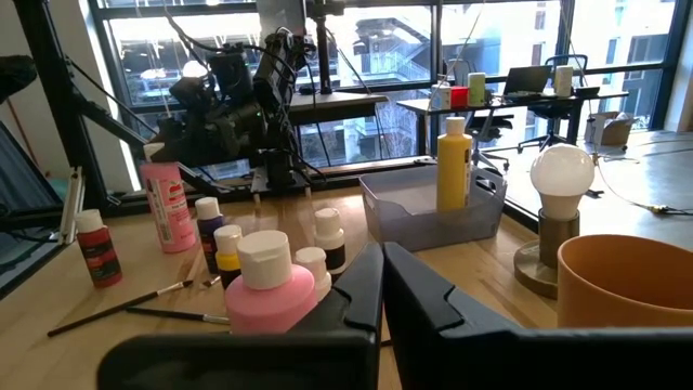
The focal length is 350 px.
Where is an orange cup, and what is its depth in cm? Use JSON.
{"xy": [624, 274], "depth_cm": 24.8}
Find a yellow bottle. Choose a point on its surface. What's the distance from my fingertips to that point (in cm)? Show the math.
Where the fingertips would meet: pixel (389, 257), depth ~ 10.9 cm
Yellow bottle: pixel (453, 141), depth ~ 47.8 cm
Forward = object depth - fingertip depth = 47.8 - 10.9 = 36.9 cm
Right of the fingertips ~ 12.3 cm
Down from the fingertips ~ -9.4 cm
Total distance = sqrt(forward**2 + right**2 + down**2) = sqrt(36.9**2 + 12.3**2 + (-9.4)**2) = 40.0 cm
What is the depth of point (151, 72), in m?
3.33
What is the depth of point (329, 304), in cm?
6.7
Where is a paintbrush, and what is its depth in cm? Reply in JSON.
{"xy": [181, 285], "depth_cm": 44.6}
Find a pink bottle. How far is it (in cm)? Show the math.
Position in the image: (271, 294)
Edges: (232, 282), (313, 282)
Apparent span = 313 - 232 = 81 px
Real span ~ 4.5 cm
Distance = focal length * real span / apparent span = 350 * 4.5 / 81 = 19.4 cm
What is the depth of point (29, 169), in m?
2.68
